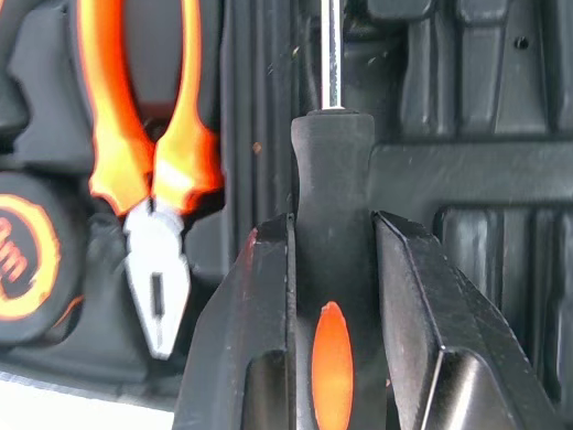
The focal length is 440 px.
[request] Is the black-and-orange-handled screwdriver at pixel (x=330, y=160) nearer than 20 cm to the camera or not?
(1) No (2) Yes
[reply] (2) Yes
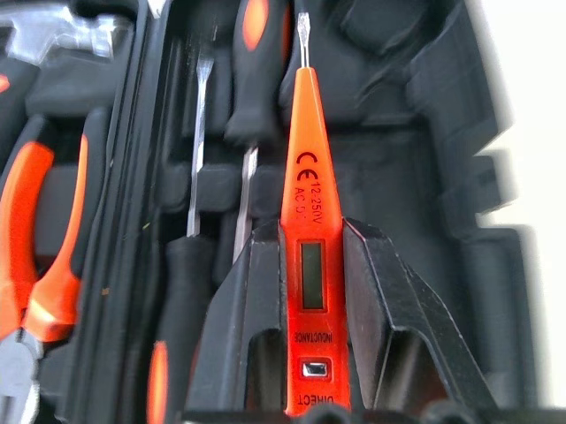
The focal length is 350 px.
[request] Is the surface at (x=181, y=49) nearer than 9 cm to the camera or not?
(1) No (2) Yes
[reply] (1) No
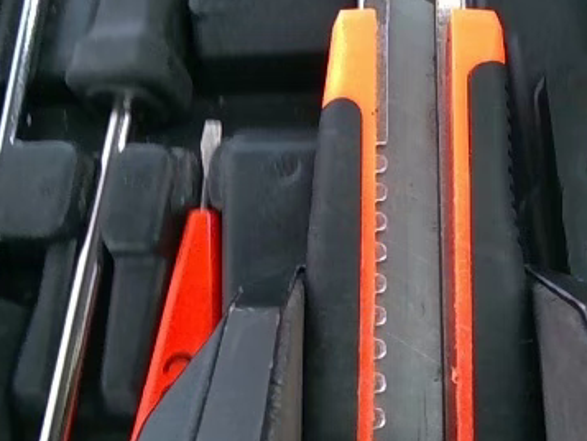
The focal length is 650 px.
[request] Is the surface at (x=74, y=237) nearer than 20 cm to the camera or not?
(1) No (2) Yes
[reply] (2) Yes
